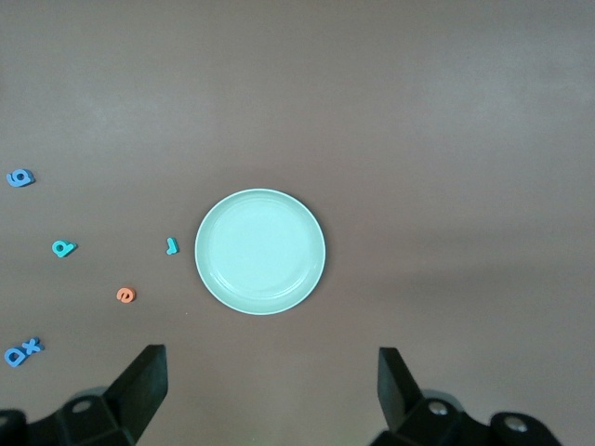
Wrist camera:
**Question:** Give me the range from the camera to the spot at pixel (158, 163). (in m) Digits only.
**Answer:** 0.551

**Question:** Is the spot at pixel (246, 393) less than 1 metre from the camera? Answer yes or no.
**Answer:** yes

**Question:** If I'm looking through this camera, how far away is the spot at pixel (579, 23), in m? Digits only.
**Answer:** 0.518

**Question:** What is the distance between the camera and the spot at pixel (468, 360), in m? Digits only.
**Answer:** 0.607

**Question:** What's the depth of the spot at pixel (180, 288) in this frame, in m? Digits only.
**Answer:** 0.586

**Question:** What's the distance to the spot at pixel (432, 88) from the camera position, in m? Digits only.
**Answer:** 0.533

